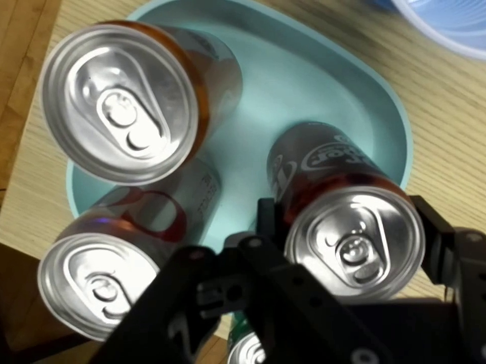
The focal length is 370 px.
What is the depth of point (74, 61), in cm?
12.1
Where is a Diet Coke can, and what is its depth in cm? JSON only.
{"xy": [104, 261], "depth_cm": 14.9}
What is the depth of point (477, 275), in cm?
9.9
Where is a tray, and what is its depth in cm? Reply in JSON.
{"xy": [308, 82], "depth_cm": 22.3}
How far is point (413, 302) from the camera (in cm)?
9.9
